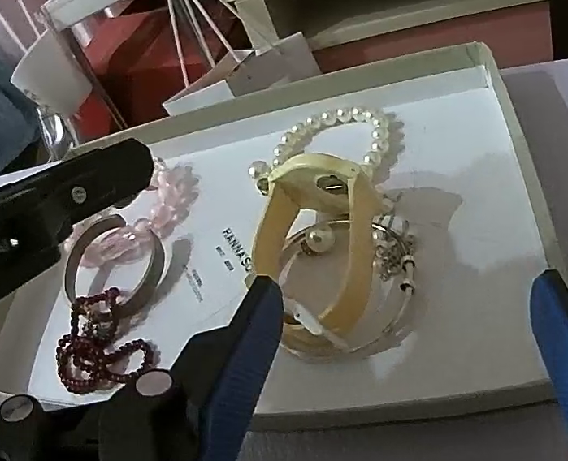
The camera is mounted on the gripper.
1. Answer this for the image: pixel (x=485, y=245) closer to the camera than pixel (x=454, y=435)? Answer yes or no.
no
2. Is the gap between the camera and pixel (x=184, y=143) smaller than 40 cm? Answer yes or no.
yes
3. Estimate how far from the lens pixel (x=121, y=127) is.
~72.8 cm
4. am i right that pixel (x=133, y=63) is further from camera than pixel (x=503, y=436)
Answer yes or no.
yes
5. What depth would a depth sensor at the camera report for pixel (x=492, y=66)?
~22.9 cm
